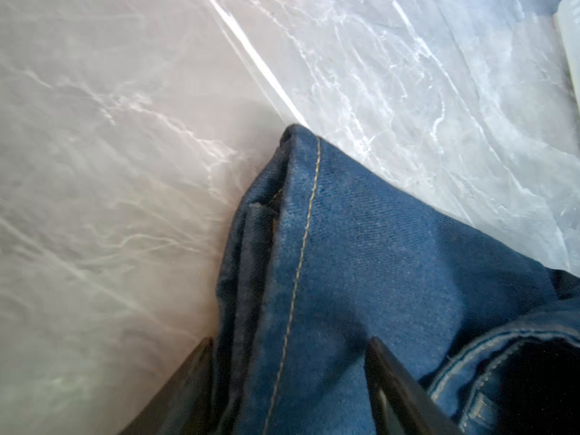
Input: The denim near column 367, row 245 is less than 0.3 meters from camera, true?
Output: Yes.
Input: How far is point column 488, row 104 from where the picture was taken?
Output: 0.209 meters from the camera.
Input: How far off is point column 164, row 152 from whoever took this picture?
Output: Roughly 0.102 meters.
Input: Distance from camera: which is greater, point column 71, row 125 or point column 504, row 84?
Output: Point column 504, row 84 lies farther out.
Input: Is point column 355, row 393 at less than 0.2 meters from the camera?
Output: Yes.
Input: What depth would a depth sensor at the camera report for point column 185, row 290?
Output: Looks like 0.099 meters.
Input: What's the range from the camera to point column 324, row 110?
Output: Around 0.138 meters.
